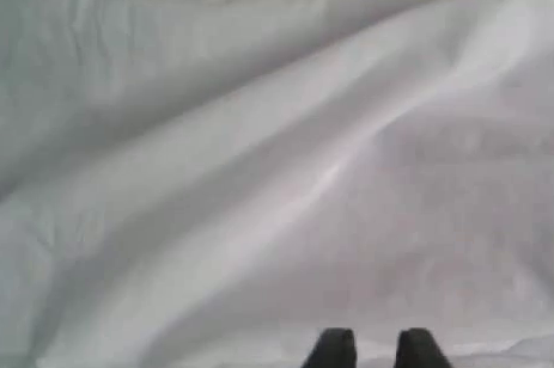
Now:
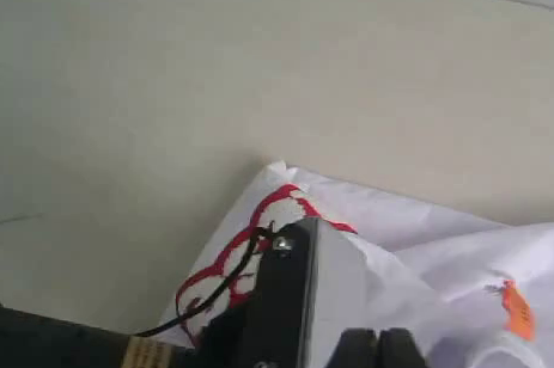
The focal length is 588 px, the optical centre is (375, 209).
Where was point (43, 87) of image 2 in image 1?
out of view
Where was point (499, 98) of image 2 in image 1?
out of view
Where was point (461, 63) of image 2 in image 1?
out of view
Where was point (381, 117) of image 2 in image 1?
out of view
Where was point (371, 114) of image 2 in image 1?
out of view
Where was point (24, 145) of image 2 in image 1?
out of view
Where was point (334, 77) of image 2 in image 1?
out of view
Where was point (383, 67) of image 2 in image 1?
out of view
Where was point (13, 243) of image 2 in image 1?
out of view
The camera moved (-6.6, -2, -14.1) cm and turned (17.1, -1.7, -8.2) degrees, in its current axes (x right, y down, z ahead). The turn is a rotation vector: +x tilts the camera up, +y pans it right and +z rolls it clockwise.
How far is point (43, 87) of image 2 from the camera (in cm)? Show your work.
Same point in image 1: out of view, so can't triangulate
Depth ≈ 59.5 cm
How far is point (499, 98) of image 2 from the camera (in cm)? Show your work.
Same point in image 1: out of view, so can't triangulate
Depth ≈ 44.0 cm
